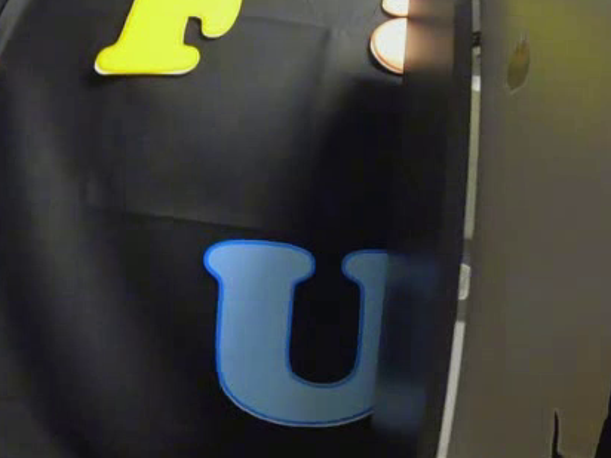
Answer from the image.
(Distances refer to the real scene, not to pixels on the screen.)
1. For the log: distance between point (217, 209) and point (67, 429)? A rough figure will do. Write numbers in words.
forty-six centimetres
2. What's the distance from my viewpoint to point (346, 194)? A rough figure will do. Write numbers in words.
seventy centimetres
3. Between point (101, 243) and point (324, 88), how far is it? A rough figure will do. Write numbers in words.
forty-three centimetres
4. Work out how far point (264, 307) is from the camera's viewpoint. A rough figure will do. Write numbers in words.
sixty-seven centimetres
